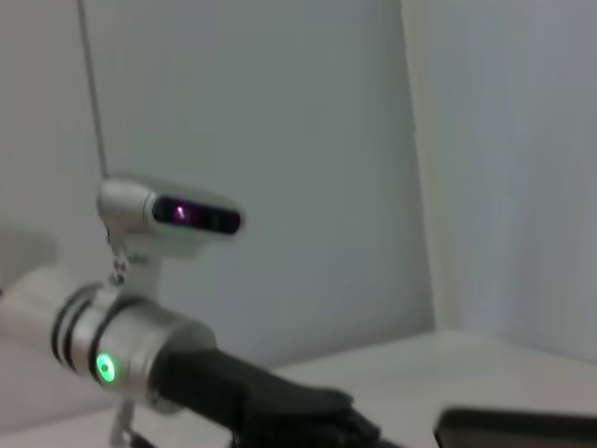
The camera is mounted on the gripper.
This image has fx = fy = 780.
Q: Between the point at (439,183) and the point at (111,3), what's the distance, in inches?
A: 17.3
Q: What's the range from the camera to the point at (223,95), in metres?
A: 0.849
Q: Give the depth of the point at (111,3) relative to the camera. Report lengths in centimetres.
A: 79.2
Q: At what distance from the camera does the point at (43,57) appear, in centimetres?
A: 76.9
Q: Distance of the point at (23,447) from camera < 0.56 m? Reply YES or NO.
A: NO
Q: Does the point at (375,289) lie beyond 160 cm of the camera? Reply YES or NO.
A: NO
